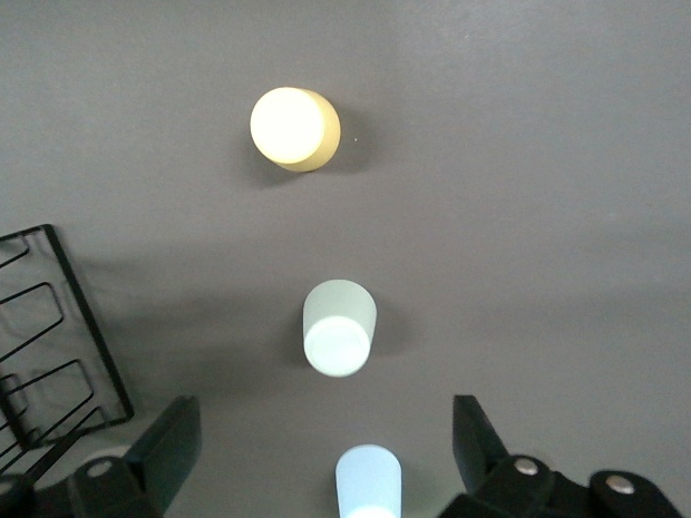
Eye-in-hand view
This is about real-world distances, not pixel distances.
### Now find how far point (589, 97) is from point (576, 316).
22.1cm.

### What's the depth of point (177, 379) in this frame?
47.3cm.

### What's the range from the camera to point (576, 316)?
45.6cm.

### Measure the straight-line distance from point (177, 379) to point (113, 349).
7.6cm.

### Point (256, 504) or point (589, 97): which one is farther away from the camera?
Point (256, 504).

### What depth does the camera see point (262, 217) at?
43.1cm.

